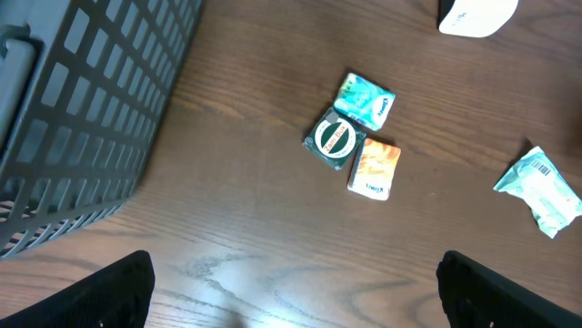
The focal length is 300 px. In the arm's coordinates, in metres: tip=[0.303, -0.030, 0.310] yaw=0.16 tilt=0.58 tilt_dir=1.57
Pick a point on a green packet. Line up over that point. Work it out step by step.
Green packet: at (334, 139)
Spot straight below the gripper: (268, 214)
Gap right in the image: about 0.086 m
Gap up in the image: about 0.102 m
Image right, in the arm's axes = (cos(yaw), sin(yaw)) = (cos(0.16), sin(0.16)) = (0.987, 0.159)
Image up, in the arm's axes = (-sin(yaw), cos(yaw)) = (-0.159, 0.987)
Move = gap right * image right + gap up * image up = 0.086 * (0.987, 0.159) + 0.102 * (-0.159, 0.987) = (0.069, 0.114) m
Target = tip + move = (0.303, -0.030) + (0.069, 0.114) = (0.372, 0.084) m
Length of the move = sqrt(0.069^2 + 0.114^2) = 0.133 m
Lined up to begin with (within 0.02 m)? 0.133 >= 0.02, so no
